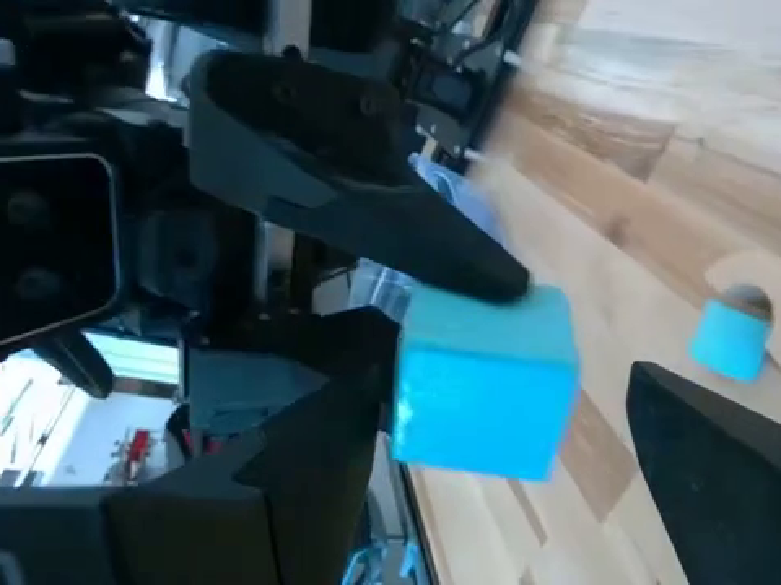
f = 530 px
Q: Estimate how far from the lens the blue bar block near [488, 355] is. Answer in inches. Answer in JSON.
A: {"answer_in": 3.6}
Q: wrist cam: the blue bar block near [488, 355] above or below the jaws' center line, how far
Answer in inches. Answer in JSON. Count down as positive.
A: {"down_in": -0.5}
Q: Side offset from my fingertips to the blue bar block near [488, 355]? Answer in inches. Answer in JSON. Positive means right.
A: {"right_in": -0.2}
